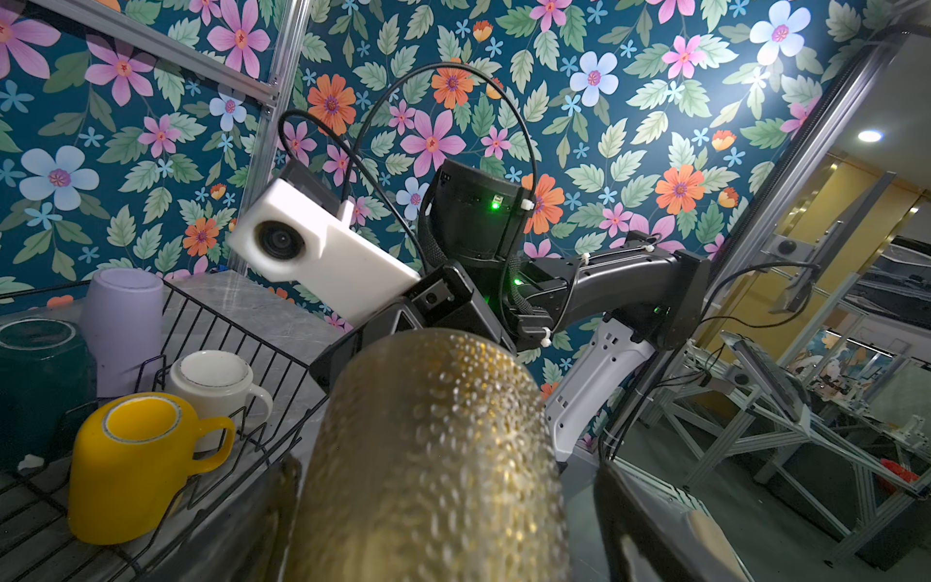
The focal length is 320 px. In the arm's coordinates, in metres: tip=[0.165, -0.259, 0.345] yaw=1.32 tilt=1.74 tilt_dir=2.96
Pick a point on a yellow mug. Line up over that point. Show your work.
Yellow mug: at (134, 463)
Going straight down, the gripper lands at: (443, 482)
Gap right in the picture ≈ -0.185 m
Gap up in the picture ≈ 0.143 m
Picture right, in the arm's axes = (cos(yaw), sin(yaw)) = (cos(1.32), sin(1.32)) = (0.248, 0.969)
Picture up, in the arm's axes = (-sin(yaw), cos(yaw)) = (-0.969, 0.248)
Move = gap right × picture right + gap up × picture up = -0.185 × (0.248, 0.969) + 0.143 × (-0.969, 0.248) = (-0.184, -0.144) m
Target = tip + move = (0.165, -0.259) + (-0.184, -0.144) = (-0.019, -0.403) m
Distance to move = √((-0.184)² + (-0.144)²) = 0.234 m
Lined up before moving (within 0.02 m)? 0.234 ≥ 0.02, so no
